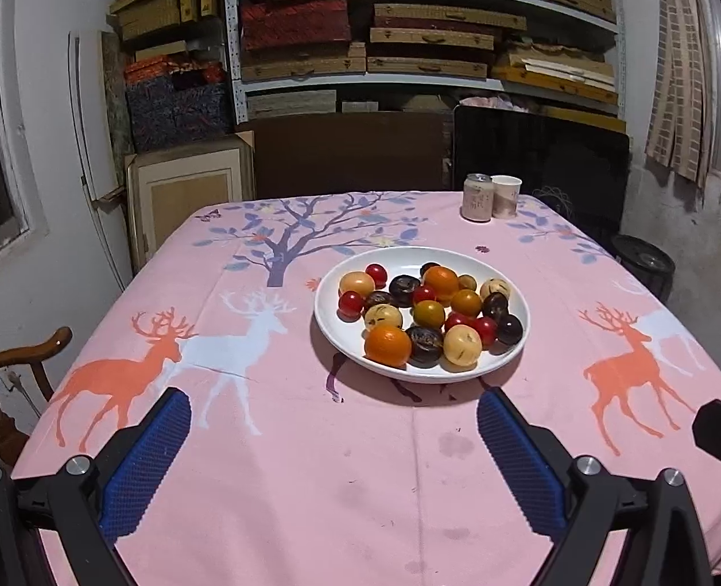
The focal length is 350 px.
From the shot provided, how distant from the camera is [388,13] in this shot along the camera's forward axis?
117.3 centimetres

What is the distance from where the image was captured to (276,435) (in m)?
0.290

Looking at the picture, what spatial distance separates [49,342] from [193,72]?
1.519m

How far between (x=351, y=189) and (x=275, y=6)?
2.863 ft

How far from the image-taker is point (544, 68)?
1.204m

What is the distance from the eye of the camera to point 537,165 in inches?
54.36

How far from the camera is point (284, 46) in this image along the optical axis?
3.819 feet

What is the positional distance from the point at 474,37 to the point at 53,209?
186.9 cm

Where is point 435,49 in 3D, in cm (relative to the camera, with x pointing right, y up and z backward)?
(34.4, 104.3, -123.4)

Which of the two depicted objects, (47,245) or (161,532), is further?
(47,245)

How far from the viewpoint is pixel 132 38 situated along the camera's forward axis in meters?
1.090

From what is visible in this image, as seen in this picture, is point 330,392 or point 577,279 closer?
point 330,392

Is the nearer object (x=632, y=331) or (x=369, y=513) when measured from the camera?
(x=369, y=513)

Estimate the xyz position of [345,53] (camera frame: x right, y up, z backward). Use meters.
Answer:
(-0.041, 0.993, -1.221)

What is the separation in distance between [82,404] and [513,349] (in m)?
0.469

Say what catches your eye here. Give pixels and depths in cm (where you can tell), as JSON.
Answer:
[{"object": "white plate", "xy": [333, 317]}, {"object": "pink deer tablecloth", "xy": [281, 490], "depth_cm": 24.5}]

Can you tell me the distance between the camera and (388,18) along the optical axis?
1.184 m

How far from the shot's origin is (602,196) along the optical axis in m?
1.445
